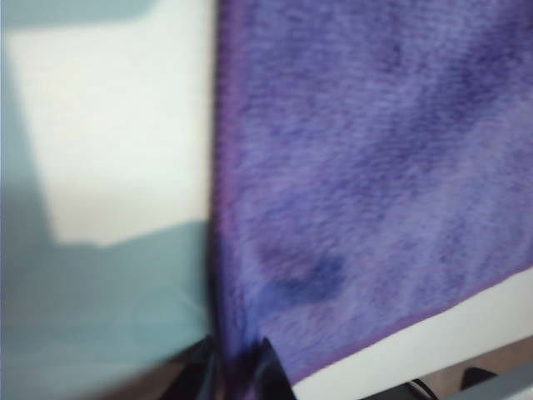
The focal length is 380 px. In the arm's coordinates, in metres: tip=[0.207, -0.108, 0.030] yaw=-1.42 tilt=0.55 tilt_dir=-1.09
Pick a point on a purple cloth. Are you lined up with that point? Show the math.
Purple cloth: pixel (375, 182)
Where the gripper would land: (227, 339)
Gap right in the picture ≈ 0.044 m
Gap up in the picture ≈ 0.038 m
Picture right, in the arm's axes = (cos(yaw), sin(yaw)) = (cos(-1.42), sin(-1.42)) = (0.150, -0.989)
Picture up, in the arm's axes = (-sin(yaw), cos(yaw)) = (0.989, 0.150)
Move = gap right * picture right + gap up * picture up = 0.044 * (0.150, -0.989) + 0.038 * (0.989, 0.150) = (0.044, -0.038) m
New position = tip + move = (0.207, -0.108) + (0.044, -0.038) = (0.251, -0.146) m
Length of the move = sqrt(0.044^2 + (-0.038)^2) = 0.058 m
Lined up (within 0.02 m)? 0.058 >= 0.02, so no
